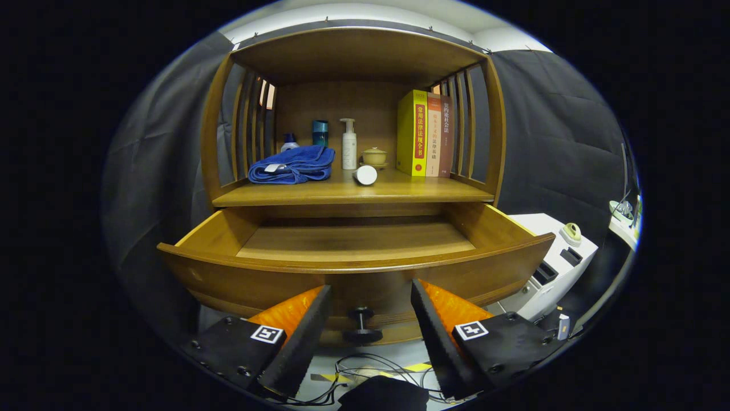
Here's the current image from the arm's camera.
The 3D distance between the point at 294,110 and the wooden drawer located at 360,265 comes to 65 cm.
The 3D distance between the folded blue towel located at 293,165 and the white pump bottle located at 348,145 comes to 25 cm.
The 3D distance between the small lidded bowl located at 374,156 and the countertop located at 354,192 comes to 27 cm.
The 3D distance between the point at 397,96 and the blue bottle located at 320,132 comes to 31 cm.
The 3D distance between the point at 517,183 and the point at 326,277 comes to 132 cm.
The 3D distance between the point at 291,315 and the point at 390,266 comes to 8 cm.
